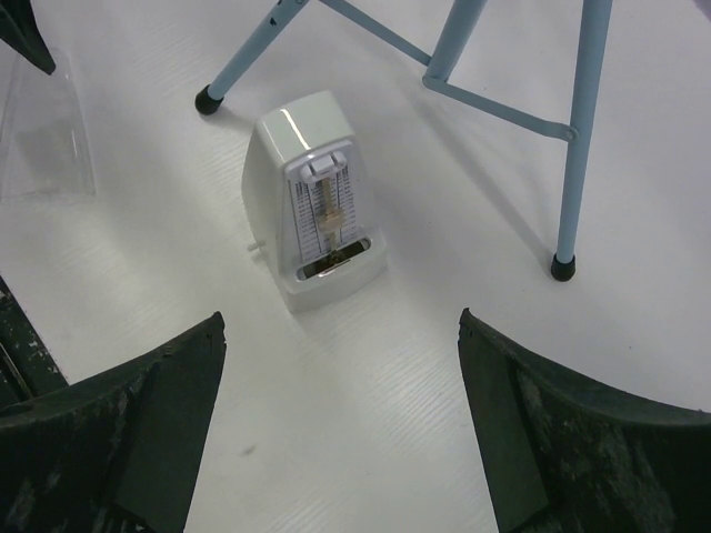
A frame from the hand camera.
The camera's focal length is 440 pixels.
Is the leg at pixel (563, 260) right of the gripper or left of it?
Right.

how far forward along the tool axis is the leg at pixel (563, 260) relative to the finger tips
Report lengths in mm. A rough figure will do. Spell it out.
One hundred fifty-nine millimetres.

